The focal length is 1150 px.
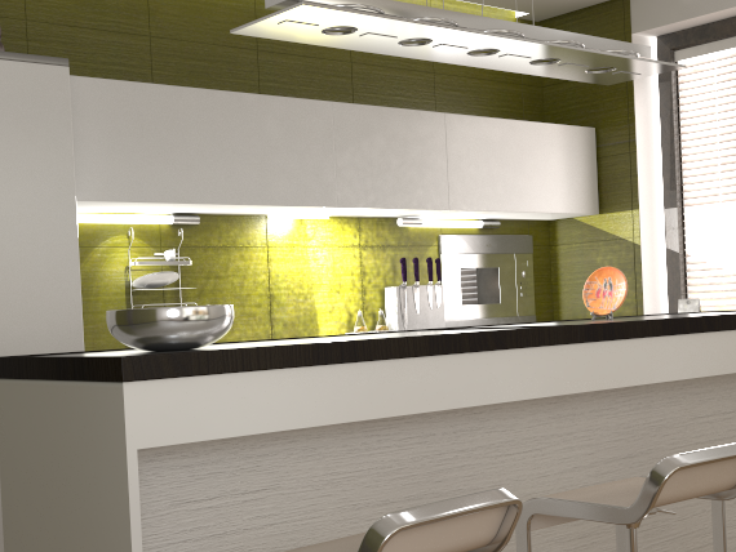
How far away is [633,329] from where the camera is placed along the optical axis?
3.47 meters

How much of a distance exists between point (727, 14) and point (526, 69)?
1941 mm

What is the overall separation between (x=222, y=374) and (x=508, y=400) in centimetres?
93

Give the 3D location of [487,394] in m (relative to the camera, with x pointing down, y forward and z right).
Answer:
(0.31, 3.05, 0.32)

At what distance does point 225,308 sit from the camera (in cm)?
274

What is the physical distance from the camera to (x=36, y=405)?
2.64 m

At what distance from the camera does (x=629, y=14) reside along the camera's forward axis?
5680 millimetres

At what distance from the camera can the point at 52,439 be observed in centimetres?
258

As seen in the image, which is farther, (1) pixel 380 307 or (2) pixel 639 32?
(2) pixel 639 32

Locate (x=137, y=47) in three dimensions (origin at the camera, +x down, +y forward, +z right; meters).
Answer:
(-0.89, 4.49, -0.90)

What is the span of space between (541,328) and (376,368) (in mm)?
618

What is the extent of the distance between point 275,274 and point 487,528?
111 inches

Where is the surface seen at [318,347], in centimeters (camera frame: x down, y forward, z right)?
(17, 267, -12)

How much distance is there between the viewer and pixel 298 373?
263 centimetres

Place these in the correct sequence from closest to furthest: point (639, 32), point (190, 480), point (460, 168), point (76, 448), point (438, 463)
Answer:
point (76, 448), point (190, 480), point (438, 463), point (460, 168), point (639, 32)

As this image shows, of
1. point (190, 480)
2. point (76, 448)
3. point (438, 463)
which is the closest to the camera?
point (76, 448)

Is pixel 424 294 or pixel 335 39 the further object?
pixel 424 294

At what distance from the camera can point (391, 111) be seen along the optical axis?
491cm

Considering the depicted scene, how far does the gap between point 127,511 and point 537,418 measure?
1535 millimetres

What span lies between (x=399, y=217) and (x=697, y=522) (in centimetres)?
201

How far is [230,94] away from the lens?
14.3 feet

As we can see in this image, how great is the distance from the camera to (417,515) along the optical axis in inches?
77.1
